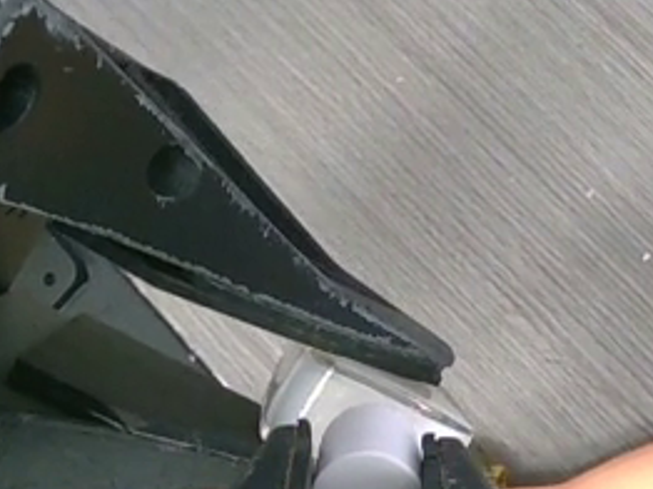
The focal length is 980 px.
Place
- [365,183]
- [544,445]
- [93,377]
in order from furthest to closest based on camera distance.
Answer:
1. [365,183]
2. [544,445]
3. [93,377]

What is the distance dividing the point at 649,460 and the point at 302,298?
25.5cm

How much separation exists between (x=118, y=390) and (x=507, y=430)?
0.893 feet

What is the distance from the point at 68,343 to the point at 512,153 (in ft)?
0.893

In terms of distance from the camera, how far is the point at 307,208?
0.431m

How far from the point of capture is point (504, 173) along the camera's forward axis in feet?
1.333

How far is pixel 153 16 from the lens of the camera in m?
0.457

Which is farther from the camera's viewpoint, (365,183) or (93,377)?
(365,183)

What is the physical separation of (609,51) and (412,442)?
11.70 inches

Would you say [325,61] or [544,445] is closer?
[544,445]

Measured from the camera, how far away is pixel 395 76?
422 mm

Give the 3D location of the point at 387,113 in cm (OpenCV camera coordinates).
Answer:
(2.7, -5.5, 42.2)

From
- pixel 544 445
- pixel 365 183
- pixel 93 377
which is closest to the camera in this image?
pixel 93 377

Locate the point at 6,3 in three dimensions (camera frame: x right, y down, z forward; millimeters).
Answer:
(-29, -22, 95)

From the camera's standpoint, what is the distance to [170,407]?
16.2 cm

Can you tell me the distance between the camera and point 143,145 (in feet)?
0.409

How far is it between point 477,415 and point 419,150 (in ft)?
0.375

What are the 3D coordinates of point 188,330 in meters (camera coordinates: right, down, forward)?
(-0.062, 0.039, 0.445)

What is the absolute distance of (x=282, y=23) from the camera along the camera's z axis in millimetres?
438

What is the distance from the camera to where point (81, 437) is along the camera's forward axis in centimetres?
13.9

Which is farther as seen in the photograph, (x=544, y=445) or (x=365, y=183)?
(x=365, y=183)

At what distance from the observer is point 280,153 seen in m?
0.436
